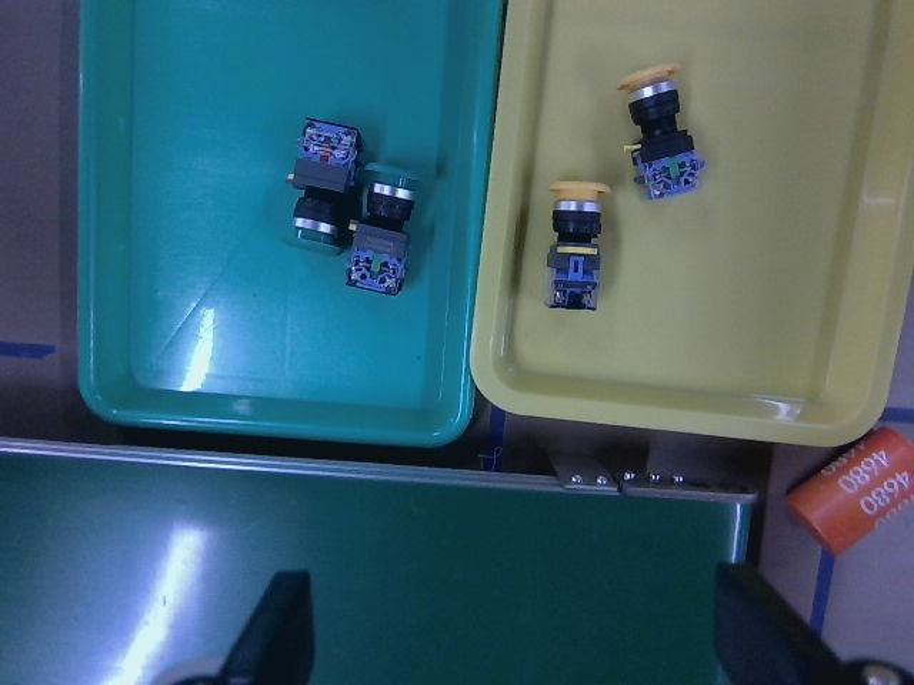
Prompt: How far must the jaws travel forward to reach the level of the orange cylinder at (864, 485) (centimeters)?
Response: approximately 25.0 cm

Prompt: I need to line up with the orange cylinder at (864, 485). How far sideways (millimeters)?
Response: right 240 mm

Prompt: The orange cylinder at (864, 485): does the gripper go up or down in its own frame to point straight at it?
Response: down

